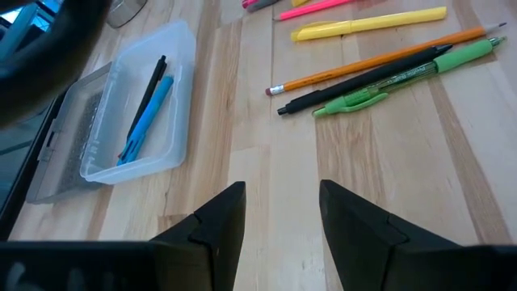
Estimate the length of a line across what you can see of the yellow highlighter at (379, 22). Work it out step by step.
Real span: about 13.7 cm
Opposite edges: (291, 34), (446, 14)
Apparent span = sqrt((446 - 291)^2 + (34 - 14)^2) = 156 px
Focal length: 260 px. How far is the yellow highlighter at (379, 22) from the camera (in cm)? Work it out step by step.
Depth = focal length * real span / apparent span = 260 * 13.7 / 156 = 22.8 cm
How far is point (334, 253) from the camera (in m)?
0.09
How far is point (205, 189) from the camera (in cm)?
25.8
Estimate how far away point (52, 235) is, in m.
0.35
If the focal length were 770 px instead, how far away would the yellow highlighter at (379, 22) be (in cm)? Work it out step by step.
Depth = focal length * real span / apparent span = 770 * 13.7 / 156 = 67.6 cm
